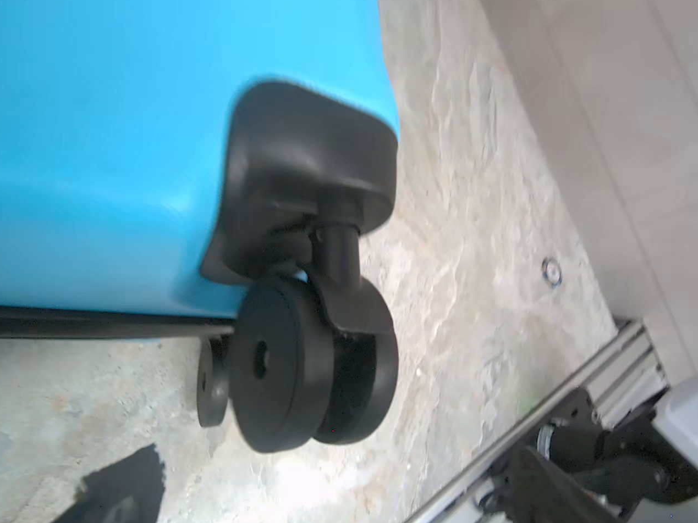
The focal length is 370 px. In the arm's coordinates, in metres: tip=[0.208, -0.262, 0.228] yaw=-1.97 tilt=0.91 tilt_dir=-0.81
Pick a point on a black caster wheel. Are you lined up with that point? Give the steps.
Black caster wheel: pixel (209, 374)
Spot straight below the gripper: (299, 452)
Error right in the image ≈ -0.003 m
Error up in the image ≈ 0.027 m
Image right, in the arm's axes = (cos(yaw), sin(yaw)) = (cos(-1.97), sin(-1.97)) = (-0.389, -0.921)
Image up, in the arm's axes = (-sin(yaw), cos(yaw)) = (0.921, -0.389)
Move = error right × image right + error up × image up = -0.003 × (-0.389, -0.921) + 0.027 × (0.921, -0.389) = (0.026, -0.008) m
New position = tip + move = (0.208, -0.262) + (0.026, -0.008) = (0.234, -0.270) m
Length of the move = √(0.026² + (-0.008)²) = 0.027 m
Lined up (within 0.02 m)? 0.027 ≥ 0.02, so no
